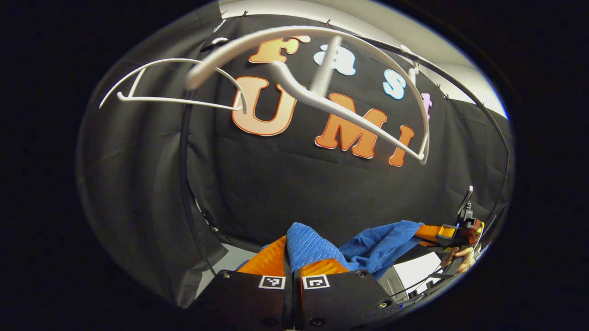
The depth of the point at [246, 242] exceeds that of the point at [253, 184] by 19.2 centimeters.
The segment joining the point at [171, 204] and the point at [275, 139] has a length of 71.8 centimeters.
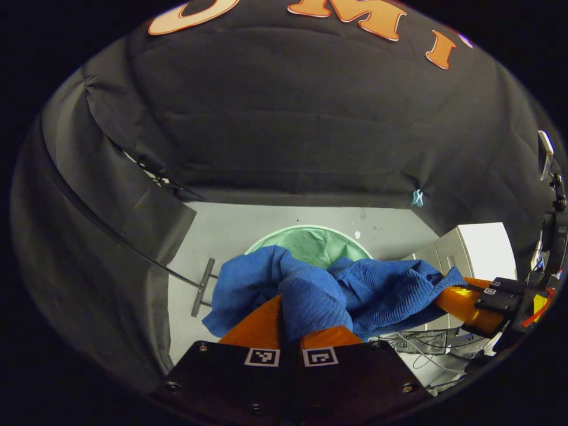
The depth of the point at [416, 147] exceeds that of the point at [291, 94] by 22.2 centimeters.
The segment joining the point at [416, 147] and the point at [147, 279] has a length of 152.9 centimeters.
